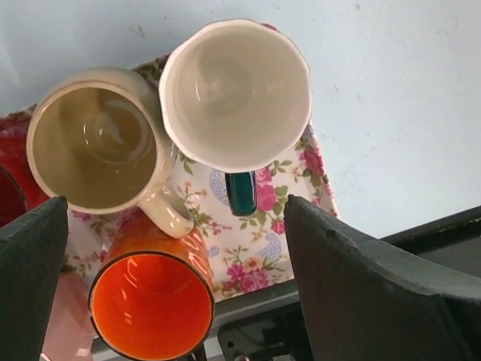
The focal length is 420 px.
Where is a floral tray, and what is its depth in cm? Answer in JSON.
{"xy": [268, 243], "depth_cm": 36.3}
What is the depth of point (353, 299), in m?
0.091
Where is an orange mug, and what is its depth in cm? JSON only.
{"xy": [151, 307], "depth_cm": 33.7}
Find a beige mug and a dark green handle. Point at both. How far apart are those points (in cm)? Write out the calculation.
Beige mug: pixel (95, 141), depth: about 33.9 cm
Dark green handle: pixel (241, 194), depth: about 25.3 cm
Difference across the image: about 11.3 cm
Depth difference = 33.9 - 25.3 = 8.6 cm
Distance = sqrt(difference across the image^2 + depth difference^2) = sqrt(11.3^2 + 8.6^2) = 14.2 cm
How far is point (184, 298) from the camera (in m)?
0.343
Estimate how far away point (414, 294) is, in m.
0.067
